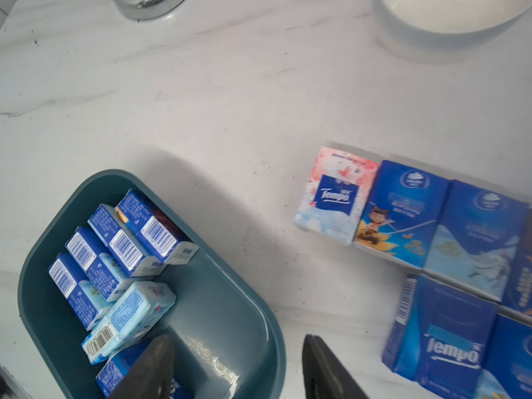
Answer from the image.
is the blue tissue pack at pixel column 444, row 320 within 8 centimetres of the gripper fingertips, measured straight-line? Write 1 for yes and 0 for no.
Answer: 0
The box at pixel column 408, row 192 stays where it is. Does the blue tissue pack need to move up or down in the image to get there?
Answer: Up
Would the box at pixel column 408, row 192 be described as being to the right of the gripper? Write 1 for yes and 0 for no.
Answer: 1
